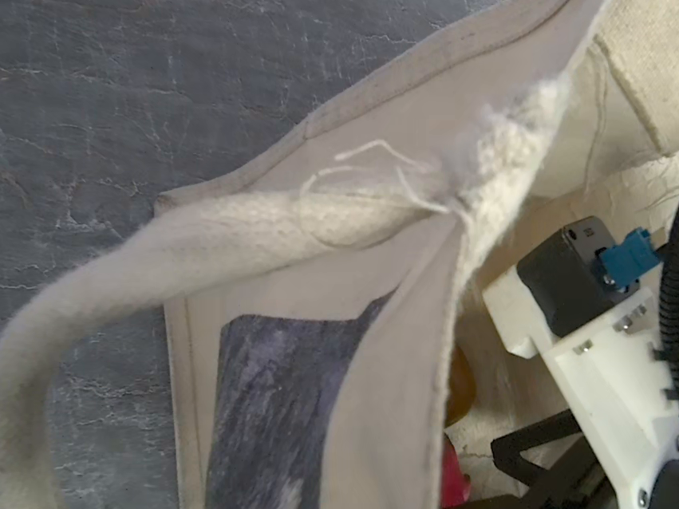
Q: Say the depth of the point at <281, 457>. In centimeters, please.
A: Depth: 13.2 cm.
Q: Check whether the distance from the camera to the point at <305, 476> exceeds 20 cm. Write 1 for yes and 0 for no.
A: 0
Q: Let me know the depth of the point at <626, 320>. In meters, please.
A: Its depth is about 0.169 m.
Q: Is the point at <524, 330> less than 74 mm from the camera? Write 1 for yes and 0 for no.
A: 0
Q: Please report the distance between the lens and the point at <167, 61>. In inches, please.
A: Depth: 15.3 in.
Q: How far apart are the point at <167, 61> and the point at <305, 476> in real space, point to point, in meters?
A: ~0.333 m
